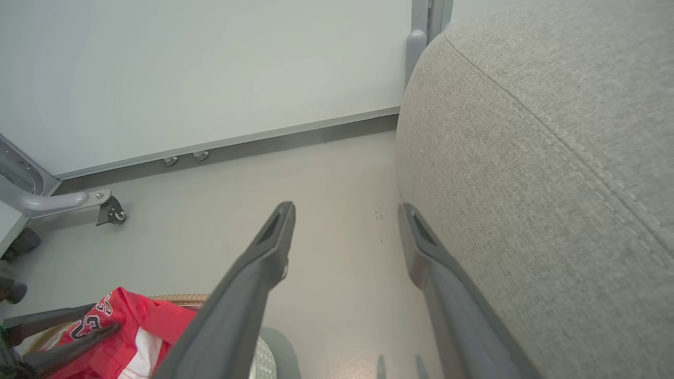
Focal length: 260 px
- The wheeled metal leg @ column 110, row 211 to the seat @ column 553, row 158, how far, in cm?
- 77.5 cm or so.
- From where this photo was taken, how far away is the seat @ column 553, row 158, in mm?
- Maybe 137 mm.
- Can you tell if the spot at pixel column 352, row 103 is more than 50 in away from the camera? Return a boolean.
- False
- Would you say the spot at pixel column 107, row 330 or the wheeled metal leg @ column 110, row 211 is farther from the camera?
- The wheeled metal leg @ column 110, row 211 is further away.
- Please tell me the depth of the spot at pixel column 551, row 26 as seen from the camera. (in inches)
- Somewhere near 7.2 in.
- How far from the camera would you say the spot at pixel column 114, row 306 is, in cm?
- Close to 27.7 cm.
